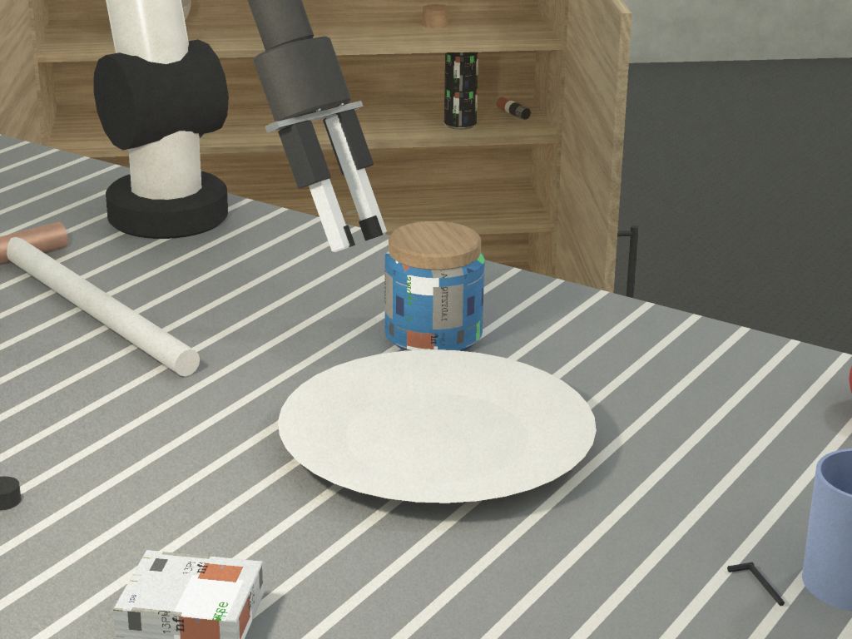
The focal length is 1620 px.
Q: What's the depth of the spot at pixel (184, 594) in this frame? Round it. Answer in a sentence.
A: Its depth is about 1.1 m.
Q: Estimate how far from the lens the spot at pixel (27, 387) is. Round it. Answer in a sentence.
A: The depth is 1.4 m.
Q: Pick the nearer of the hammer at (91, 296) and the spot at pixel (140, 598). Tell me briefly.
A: The spot at pixel (140, 598), it seems.
